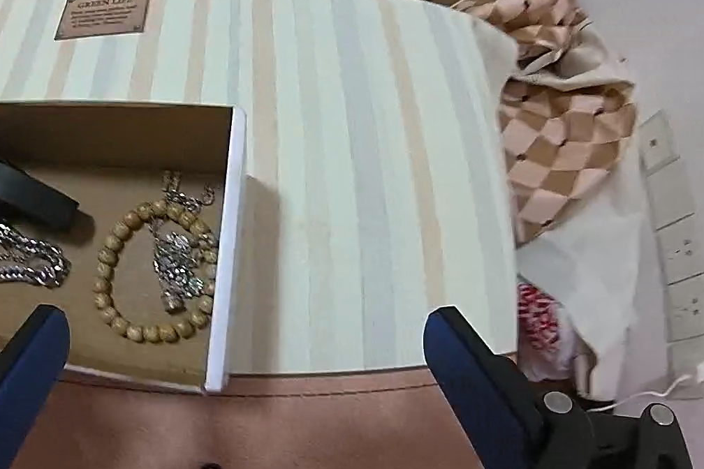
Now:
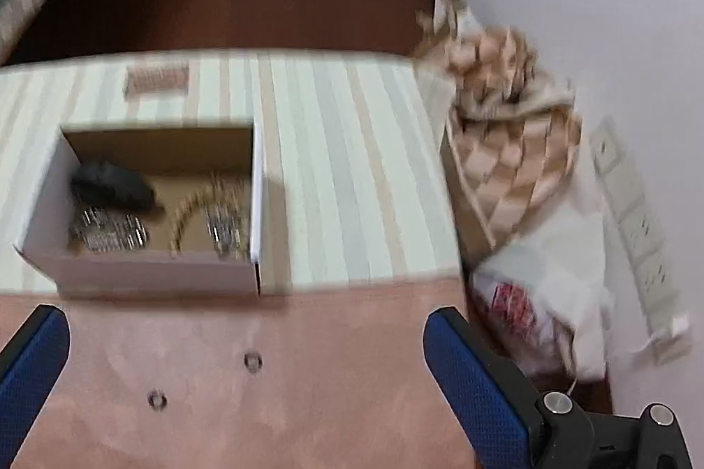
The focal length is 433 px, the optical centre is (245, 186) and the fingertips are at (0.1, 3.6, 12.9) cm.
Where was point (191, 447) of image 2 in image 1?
out of view
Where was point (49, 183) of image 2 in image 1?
out of view
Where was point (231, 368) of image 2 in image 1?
out of view
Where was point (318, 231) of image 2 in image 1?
[326, 280]
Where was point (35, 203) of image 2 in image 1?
out of view
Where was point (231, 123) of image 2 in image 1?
[201, 98]
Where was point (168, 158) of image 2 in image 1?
[104, 146]
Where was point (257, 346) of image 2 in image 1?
[220, 454]
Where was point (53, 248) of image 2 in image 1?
out of view
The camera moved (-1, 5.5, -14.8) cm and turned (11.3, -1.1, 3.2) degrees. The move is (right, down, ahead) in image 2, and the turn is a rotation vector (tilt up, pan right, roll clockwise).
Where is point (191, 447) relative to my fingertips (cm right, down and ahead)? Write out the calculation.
Same point in image 1: out of view, so can't triangulate
Depth by eye ≈ 26.9 cm
Right of the camera ≈ -3.9 cm
Down from the camera ≈ 18.8 cm
Offset = (right, down, depth) - fingertips = (-3.9, 18.8, 26.9) - (0.1, 3.6, 12.9) = (-4.0, 15.2, 14.0) cm
Is that point where the fingertips would close? no
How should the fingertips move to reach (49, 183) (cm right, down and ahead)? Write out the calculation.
Same point in image 1: out of view, so can't triangulate
Depth by eye ≈ 33.3 cm
Right of the camera ≈ -16.3 cm
Down from the camera ≈ -0.3 cm
Offset = (right, down, depth) - fingertips = (-16.3, -0.3, 33.3) - (0.1, 3.6, 12.9) = (-16.4, -3.9, 20.4) cm
Is that point where the fingertips would close? no
